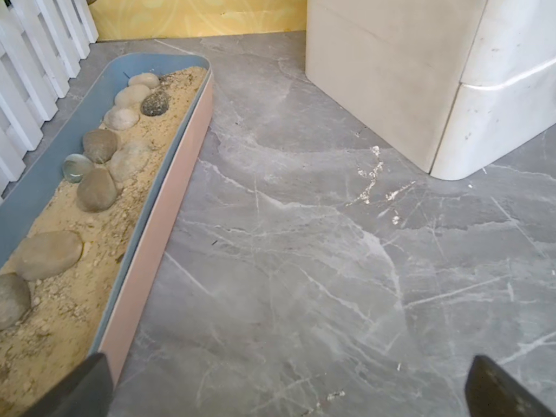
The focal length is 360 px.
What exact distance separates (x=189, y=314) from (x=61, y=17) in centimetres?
33.0

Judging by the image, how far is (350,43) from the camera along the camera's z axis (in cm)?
29.1

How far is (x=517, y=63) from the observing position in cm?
21.1

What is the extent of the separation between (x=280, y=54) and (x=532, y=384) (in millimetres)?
351

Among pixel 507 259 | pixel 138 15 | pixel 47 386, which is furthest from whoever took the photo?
pixel 138 15

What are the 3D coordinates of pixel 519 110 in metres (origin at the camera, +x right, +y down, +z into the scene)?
(0.174, -0.067, 0.253)

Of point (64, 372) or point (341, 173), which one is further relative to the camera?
point (341, 173)

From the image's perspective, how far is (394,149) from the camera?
299mm

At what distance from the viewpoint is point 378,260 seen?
0.235m

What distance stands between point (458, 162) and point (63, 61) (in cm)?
38.1

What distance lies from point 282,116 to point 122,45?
0.240 metres

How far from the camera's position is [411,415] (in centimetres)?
18.3

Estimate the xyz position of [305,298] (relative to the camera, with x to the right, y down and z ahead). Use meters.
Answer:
(0.016, 0.048, 0.221)

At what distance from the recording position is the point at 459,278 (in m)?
0.225

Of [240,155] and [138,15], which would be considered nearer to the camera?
[240,155]

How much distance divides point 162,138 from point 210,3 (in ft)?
0.877

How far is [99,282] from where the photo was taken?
0.194 metres

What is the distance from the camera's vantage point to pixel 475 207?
0.257 m

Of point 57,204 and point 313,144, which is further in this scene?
point 313,144

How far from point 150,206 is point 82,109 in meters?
0.116

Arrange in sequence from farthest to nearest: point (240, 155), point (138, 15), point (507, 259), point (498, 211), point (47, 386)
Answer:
point (138, 15)
point (240, 155)
point (498, 211)
point (507, 259)
point (47, 386)

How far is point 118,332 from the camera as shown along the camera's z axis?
0.183 metres

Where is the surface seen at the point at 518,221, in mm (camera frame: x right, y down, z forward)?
(166, 7, 249)
